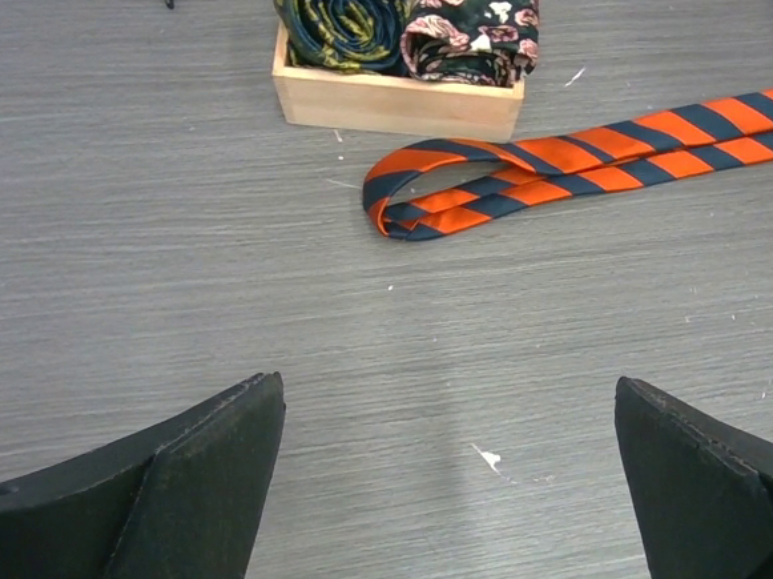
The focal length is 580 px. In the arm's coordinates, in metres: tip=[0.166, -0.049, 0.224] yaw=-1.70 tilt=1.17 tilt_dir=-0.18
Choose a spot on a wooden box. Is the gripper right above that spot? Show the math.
Wooden box: pixel (342, 101)
Spot straight below the gripper: (417, 449)
Gap right in the picture ≈ -0.054 m
Gap up in the picture ≈ 0.221 m
Picture right, in the arm's axes = (cos(yaw), sin(yaw)) = (cos(-1.70), sin(-1.70)) = (-0.129, -0.992)
Picture up, in the arm's axes = (-sin(yaw), cos(yaw)) = (0.992, -0.129)
Move = gap right × picture right + gap up × picture up = -0.054 × (-0.129, -0.992) + 0.221 × (0.992, -0.129) = (0.226, 0.025) m
New position = tip + move = (0.166, -0.049) + (0.226, 0.025) = (0.392, -0.024) m
Length of the move = √(0.226² + 0.025²) = 0.227 m
Lined up (within 0.02 m)? 0.227 ≥ 0.02, so no
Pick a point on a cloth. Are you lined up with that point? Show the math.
Cloth: pixel (471, 36)
Spot straight below the gripper: (417, 449)
Gap right in the picture ≈ 0.025 m
Gap up in the picture ≈ 0.235 m
Picture right, in the arm's axes = (cos(yaw), sin(yaw)) = (cos(-1.70), sin(-1.70)) = (-0.129, -0.992)
Picture up, in the arm's axes = (-sin(yaw), cos(yaw)) = (0.992, -0.129)
Move = gap right × picture right + gap up × picture up = 0.025 × (-0.129, -0.992) + 0.235 × (0.992, -0.129) = (0.230, -0.055) m
New position = tip + move = (0.166, -0.049) + (0.230, -0.055) = (0.396, -0.104) m
Length of the move = √(0.230² + (-0.055)²) = 0.236 m
Lined up (within 0.02 m)? 0.236 ≥ 0.02, so no
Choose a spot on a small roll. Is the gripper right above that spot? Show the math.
Small roll: pixel (346, 28)
Spot straight below the gripper: (417, 449)
Gap right in the picture ≈ -0.050 m
Gap up in the picture ≈ 0.248 m
Picture right, in the arm's axes = (cos(yaw), sin(yaw)) = (cos(-1.70), sin(-1.70)) = (-0.129, -0.992)
Picture up, in the arm's axes = (-sin(yaw), cos(yaw)) = (0.992, -0.129)
Move = gap right × picture right + gap up × picture up = -0.050 × (-0.129, -0.992) + 0.248 × (0.992, -0.129) = (0.252, 0.018) m
New position = tip + move = (0.166, -0.049) + (0.252, 0.018) = (0.418, -0.031) m
Length of the move = √(0.252² + 0.018²) = 0.253 m
Lined up (within 0.02 m)? 0.253 ≥ 0.02, so no
